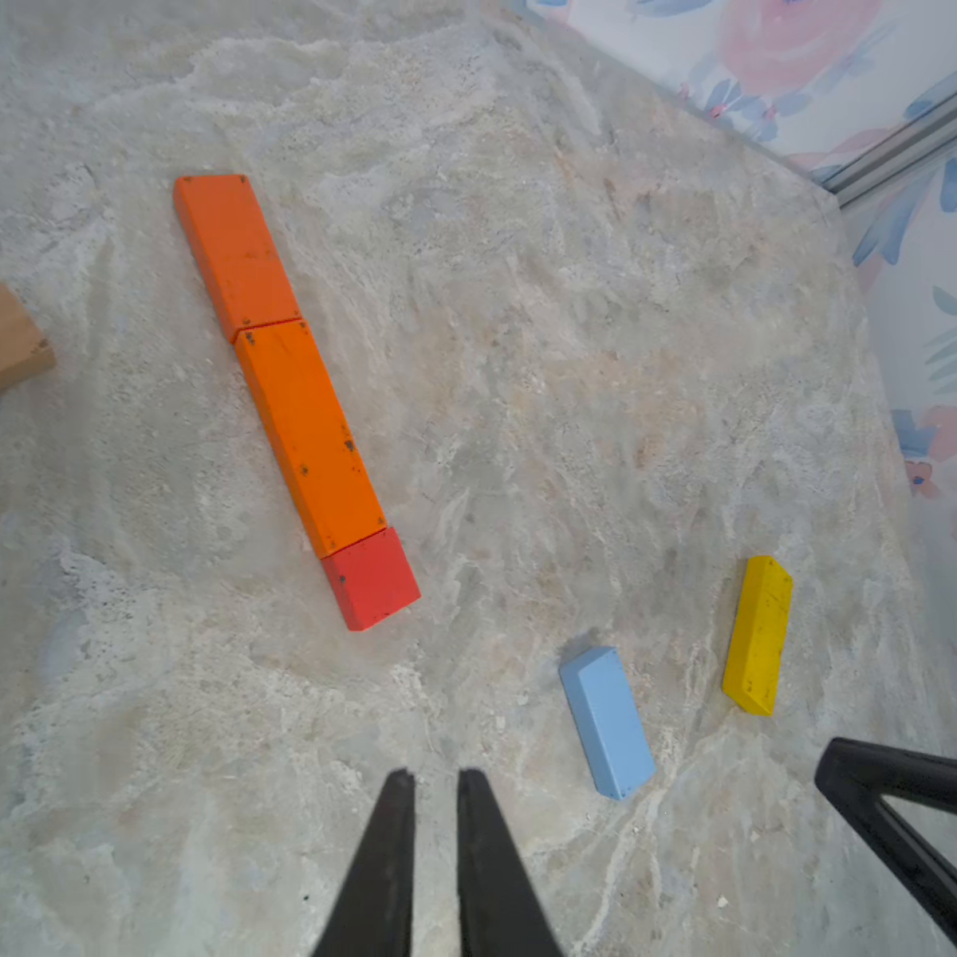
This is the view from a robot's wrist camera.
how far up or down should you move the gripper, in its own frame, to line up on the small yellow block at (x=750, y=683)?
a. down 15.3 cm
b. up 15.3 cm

a

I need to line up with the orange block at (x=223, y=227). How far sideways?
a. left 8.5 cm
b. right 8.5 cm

a

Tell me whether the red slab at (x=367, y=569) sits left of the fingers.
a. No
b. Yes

b

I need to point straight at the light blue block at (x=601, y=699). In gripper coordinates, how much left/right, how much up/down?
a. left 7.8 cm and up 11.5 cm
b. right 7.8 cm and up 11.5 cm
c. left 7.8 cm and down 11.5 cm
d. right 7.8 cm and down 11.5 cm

d

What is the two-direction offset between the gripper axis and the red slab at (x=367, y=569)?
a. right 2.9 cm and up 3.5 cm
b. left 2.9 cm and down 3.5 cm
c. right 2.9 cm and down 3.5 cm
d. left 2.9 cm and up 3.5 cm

b

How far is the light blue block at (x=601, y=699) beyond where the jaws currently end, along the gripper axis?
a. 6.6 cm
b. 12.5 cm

b

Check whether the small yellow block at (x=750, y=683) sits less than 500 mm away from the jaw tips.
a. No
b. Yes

b

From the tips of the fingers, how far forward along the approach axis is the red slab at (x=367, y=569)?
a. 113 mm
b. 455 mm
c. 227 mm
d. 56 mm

a

